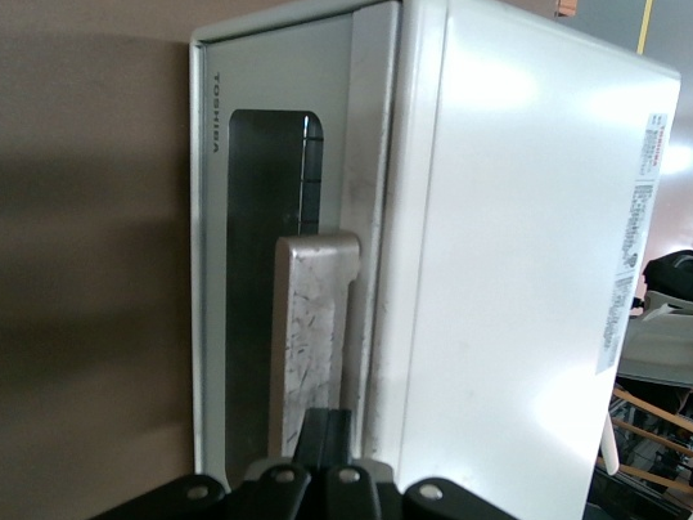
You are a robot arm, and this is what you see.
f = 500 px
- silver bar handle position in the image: <315, 322>
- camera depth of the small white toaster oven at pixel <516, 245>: 19.7 cm
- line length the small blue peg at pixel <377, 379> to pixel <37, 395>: no small blue peg in this image
